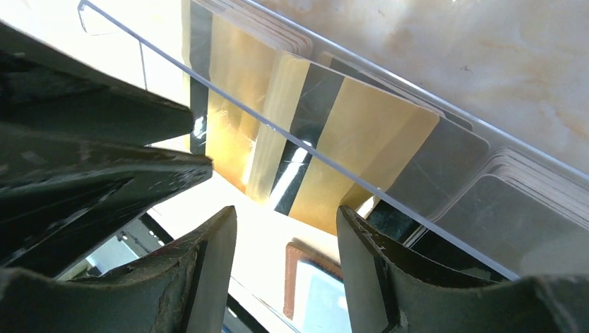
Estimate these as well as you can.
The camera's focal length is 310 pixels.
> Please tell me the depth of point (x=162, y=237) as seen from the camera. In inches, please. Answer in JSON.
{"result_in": 15.1}
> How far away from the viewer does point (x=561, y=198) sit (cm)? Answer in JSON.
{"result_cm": 10.1}
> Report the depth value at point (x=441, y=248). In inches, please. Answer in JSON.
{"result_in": 5.0}
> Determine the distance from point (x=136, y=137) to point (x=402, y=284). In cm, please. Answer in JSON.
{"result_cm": 11.8}
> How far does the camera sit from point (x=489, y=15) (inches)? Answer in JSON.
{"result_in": 3.6}
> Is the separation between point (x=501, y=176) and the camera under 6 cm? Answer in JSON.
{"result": false}
